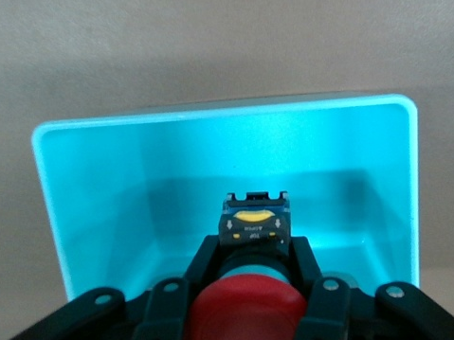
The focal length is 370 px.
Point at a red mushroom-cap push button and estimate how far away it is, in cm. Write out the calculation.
Pixel: (245, 307)
Endpoints: (191, 306), (305, 306)
Span in the image = 305 - 191 = 114 px
Actual span ~ 3.2 cm
Depth = focal length * actual span / span in the image = 370 * 3.2 / 114 = 10.4 cm
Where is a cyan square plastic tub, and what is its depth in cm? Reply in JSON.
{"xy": [99, 189], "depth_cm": 16.9}
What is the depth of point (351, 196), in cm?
20.9
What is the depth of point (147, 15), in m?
0.194
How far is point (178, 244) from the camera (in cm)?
21.9
